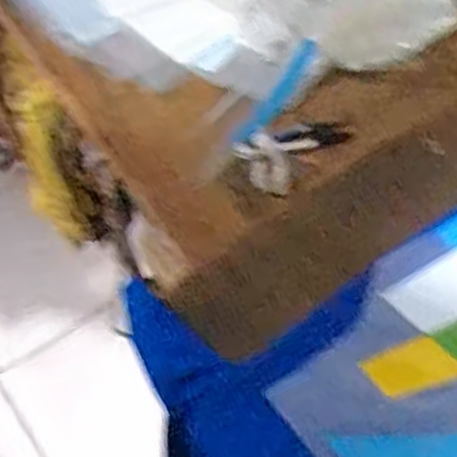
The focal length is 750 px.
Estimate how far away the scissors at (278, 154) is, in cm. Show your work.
Edges: (250, 182), (346, 126)
Physical span across the view ≈ 11.5 cm
Span in the image = √((346 − 250)² + (182 − 126)²) = 111 px
Depth = focal length × physical span ÷ span in the image = 750 × 11.5 ÷ 111 = 77.7 cm
